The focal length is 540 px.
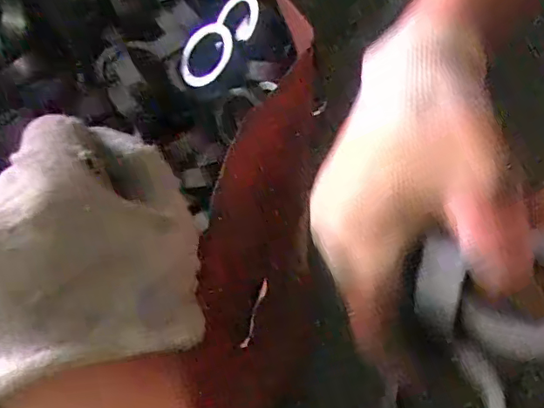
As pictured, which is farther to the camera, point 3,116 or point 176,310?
point 3,116

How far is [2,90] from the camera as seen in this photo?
0.456 meters

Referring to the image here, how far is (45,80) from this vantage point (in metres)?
0.454

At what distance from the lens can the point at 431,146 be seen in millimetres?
206

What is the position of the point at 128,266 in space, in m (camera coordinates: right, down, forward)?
(-0.049, 0.021, 0.189)

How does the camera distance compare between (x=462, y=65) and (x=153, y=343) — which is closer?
(x=153, y=343)

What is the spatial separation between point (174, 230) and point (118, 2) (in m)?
0.392

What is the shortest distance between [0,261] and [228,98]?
295mm

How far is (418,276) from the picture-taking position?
0.209 m

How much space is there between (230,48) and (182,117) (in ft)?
0.222

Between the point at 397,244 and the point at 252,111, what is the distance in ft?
0.909

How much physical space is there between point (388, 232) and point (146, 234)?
0.089m

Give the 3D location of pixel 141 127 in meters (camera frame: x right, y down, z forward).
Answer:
(-0.106, -0.062, 0.453)

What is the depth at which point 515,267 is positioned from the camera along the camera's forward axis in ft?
0.651

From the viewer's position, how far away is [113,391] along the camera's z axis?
196mm

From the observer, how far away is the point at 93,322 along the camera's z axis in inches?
7.18

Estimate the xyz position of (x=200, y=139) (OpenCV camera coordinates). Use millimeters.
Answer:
(-60, -54, 460)

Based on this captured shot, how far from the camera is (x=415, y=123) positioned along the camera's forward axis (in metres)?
0.212

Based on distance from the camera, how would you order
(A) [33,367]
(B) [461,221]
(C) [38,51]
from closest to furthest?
(A) [33,367] → (B) [461,221] → (C) [38,51]

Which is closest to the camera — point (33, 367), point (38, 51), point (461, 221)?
point (33, 367)

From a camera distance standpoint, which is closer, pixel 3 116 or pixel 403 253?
pixel 403 253

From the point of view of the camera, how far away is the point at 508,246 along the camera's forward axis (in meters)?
0.197
